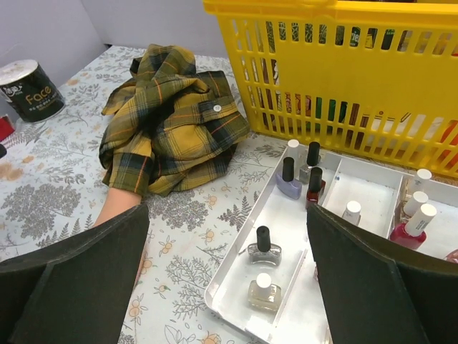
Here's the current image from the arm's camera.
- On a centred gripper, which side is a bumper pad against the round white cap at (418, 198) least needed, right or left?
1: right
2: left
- 2: left
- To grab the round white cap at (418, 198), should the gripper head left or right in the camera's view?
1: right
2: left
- 1: right
